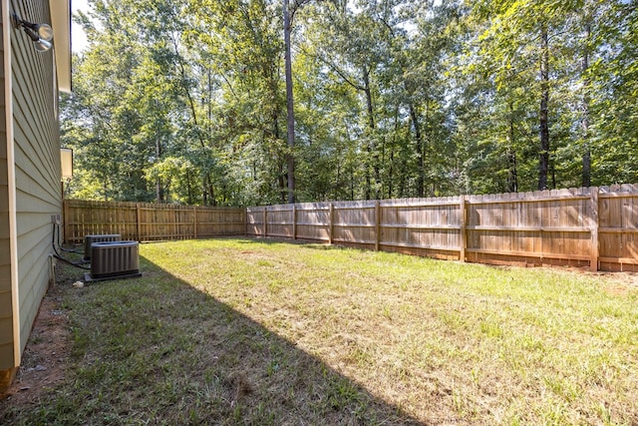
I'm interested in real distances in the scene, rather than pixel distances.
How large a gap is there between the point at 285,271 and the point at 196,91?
1670cm

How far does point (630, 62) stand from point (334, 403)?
8357 mm

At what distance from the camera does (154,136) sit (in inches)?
599

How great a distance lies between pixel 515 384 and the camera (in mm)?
1833

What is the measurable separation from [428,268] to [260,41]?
1367 cm

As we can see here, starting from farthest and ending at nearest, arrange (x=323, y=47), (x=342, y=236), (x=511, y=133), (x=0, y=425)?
1. (x=323, y=47)
2. (x=511, y=133)
3. (x=342, y=236)
4. (x=0, y=425)

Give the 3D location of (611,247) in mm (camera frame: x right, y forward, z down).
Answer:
(4968, 4613, 592)

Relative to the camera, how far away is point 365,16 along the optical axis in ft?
44.9

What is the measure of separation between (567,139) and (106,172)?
967 inches

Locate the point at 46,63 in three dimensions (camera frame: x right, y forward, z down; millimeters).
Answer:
(-4355, 4340, -2388)

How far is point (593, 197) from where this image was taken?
4727 millimetres

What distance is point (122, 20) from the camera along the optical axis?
15875 millimetres

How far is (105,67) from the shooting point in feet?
55.2

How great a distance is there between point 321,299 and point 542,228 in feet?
15.4

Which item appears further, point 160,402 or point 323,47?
point 323,47

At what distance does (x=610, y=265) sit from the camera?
4.62m

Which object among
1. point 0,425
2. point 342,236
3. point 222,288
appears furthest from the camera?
point 342,236

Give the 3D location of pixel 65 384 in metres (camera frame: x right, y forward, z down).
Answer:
(-1.72, 1.84, 1.16)

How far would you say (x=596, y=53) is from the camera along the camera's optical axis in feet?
23.9

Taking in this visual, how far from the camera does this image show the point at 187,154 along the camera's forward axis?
46.3ft

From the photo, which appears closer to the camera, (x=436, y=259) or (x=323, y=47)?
(x=436, y=259)

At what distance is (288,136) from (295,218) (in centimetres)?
449

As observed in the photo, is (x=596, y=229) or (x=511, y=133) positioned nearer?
(x=596, y=229)
